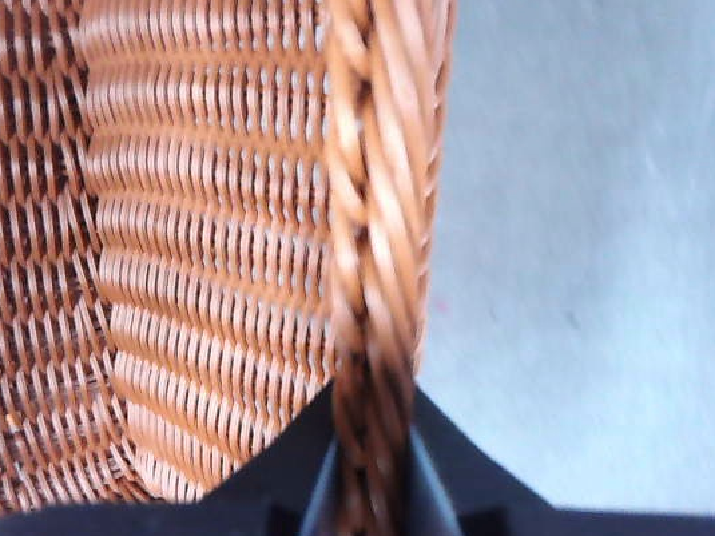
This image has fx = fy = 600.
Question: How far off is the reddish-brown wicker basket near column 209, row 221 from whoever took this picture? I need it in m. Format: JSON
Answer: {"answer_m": 0.207}

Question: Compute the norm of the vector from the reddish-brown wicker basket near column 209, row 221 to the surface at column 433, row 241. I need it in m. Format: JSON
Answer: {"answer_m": 0.247}

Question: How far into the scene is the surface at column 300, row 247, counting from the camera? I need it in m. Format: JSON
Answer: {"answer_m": 0.183}

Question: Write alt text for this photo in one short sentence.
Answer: A close-up of a brown wicker basket with a braided rim, held by a dark gripper above a pale grey surface.

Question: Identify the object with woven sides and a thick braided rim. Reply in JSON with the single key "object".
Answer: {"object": "wicker basket"}

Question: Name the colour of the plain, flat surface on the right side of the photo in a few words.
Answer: Pale bluish grey

